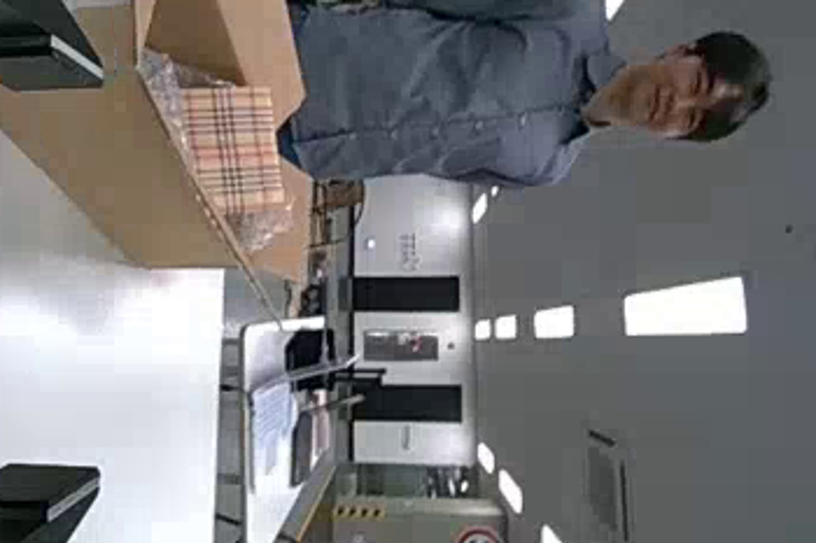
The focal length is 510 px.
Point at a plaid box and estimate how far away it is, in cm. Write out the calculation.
Location: (229, 117)
Edges: (223, 88), (241, 213)
Apparent size = √((241 − 223)² + (213 − 88)²) = 126 px
True size ≈ 10.3 cm
Depth = focal length × true size / apparent size = 510 × 10.3 / 126 = 41.7 cm
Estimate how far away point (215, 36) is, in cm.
39.4
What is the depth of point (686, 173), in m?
2.976
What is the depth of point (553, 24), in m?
0.966
